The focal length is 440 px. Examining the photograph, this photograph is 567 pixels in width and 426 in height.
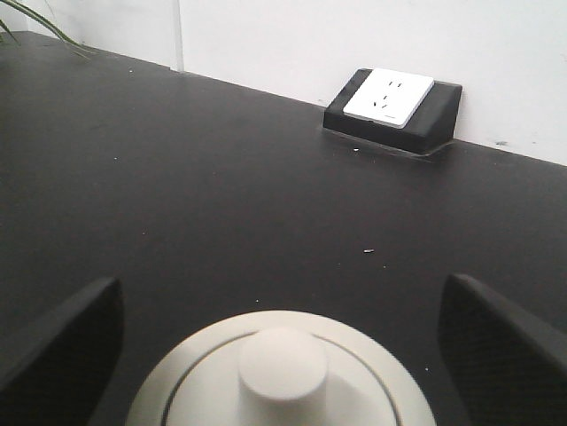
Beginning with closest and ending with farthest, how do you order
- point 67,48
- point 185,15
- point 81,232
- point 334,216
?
point 81,232 → point 334,216 → point 185,15 → point 67,48

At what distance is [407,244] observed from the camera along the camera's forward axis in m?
0.34

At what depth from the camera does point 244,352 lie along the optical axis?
113 millimetres

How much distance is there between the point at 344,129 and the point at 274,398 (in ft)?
1.63

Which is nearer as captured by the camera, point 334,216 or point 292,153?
point 334,216

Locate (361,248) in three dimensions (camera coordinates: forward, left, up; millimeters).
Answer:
(338, -60, -40)

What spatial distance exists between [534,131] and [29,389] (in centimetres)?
56.1

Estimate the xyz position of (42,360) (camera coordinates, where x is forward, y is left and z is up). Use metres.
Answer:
(0.076, 0.041, -0.028)

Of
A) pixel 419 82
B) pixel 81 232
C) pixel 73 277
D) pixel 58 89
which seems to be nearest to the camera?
pixel 73 277

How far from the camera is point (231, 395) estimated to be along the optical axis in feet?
0.38

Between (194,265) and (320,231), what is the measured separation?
10.7cm

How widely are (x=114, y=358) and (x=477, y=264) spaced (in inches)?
11.21

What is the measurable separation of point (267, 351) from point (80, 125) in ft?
1.79

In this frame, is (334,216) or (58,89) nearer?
(334,216)

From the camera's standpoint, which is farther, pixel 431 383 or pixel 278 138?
pixel 278 138

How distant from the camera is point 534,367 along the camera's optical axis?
7.5 cm

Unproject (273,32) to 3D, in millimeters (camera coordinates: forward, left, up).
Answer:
(716, 15, 268)

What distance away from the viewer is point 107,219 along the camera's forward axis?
1.197 ft

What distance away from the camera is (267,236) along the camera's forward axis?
34.9cm

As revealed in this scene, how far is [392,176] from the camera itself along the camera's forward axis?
46.0cm

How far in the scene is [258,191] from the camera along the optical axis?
420mm

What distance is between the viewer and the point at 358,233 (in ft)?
1.17

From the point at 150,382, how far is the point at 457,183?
393 mm
